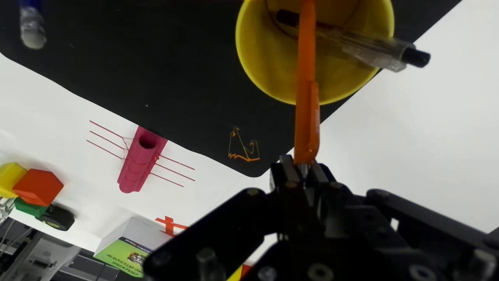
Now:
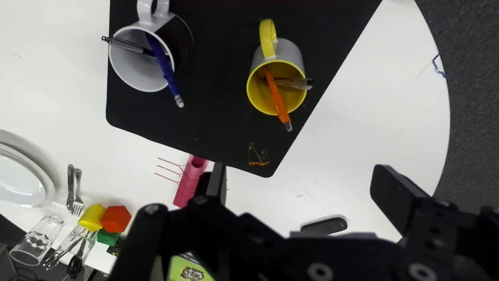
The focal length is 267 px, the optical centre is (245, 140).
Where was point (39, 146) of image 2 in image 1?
out of view
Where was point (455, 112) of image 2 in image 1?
hidden
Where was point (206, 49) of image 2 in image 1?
out of view
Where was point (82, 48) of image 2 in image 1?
out of view
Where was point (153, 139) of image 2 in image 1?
[78, 92]
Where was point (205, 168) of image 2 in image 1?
[161, 150]
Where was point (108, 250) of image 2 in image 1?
[38, 218]
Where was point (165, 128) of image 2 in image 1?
[95, 79]
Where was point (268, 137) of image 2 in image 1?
[265, 124]
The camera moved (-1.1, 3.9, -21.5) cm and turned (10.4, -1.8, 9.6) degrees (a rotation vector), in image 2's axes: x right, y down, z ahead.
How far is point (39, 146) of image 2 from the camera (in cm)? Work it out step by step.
In image 1: out of view, so can't triangulate
Depth: about 62.5 cm
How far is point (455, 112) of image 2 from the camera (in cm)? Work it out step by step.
In image 1: hidden, so can't triangulate
Depth: about 125.8 cm
